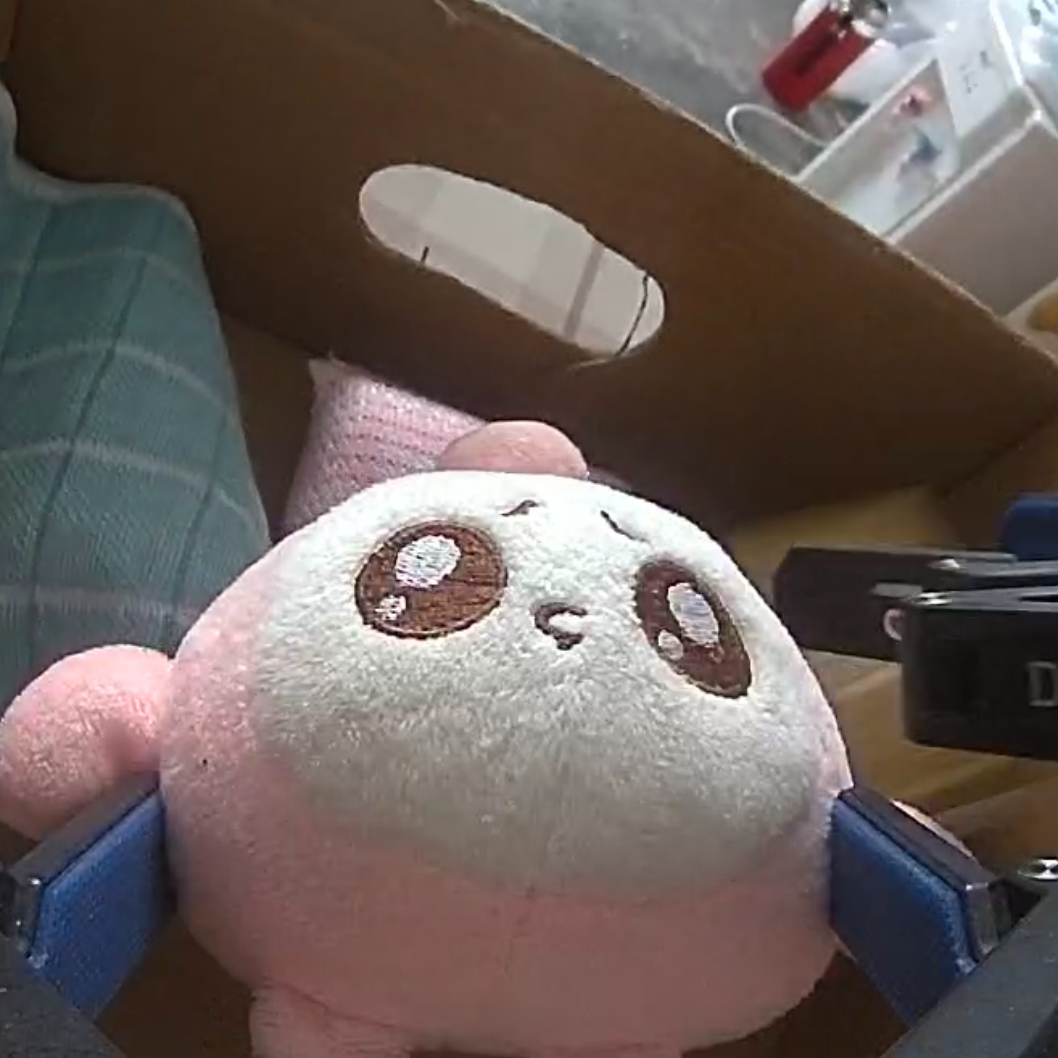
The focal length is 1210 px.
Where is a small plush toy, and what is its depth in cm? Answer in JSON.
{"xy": [498, 764], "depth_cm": 11.6}
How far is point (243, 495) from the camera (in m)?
0.229
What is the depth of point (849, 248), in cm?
25.5
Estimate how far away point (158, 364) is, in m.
0.231
